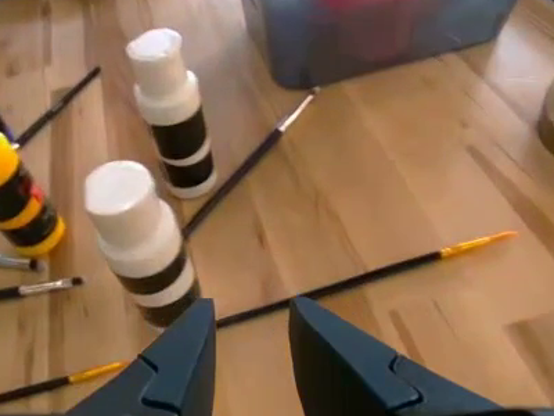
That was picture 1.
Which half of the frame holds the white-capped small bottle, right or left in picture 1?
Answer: left
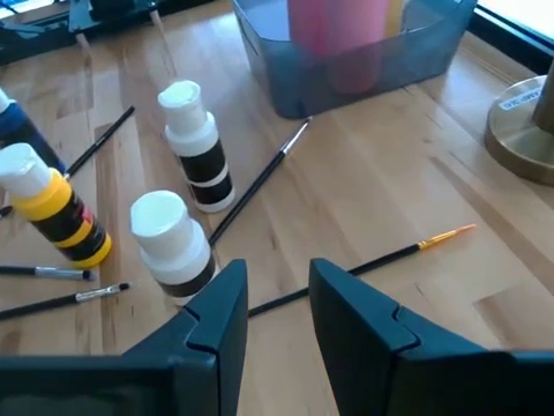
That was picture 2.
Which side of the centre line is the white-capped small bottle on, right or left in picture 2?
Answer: left
